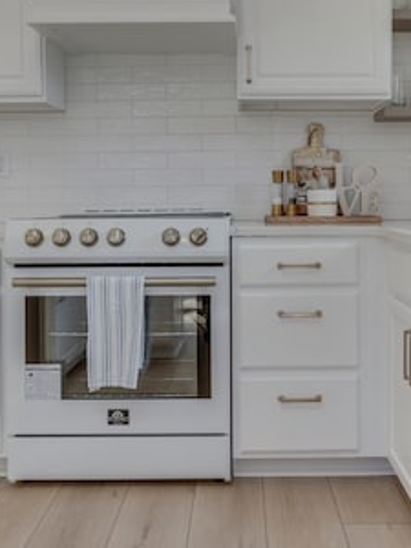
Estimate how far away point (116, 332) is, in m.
2.301
